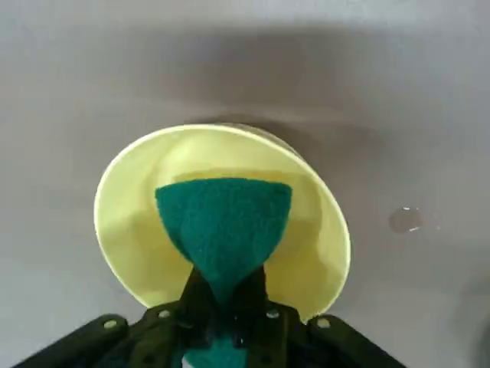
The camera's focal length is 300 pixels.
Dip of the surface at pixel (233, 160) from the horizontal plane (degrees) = 5°
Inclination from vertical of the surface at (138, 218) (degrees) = 18°
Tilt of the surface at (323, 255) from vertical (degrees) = 18°
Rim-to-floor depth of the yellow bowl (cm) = 4.5 cm
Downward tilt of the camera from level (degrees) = 63°
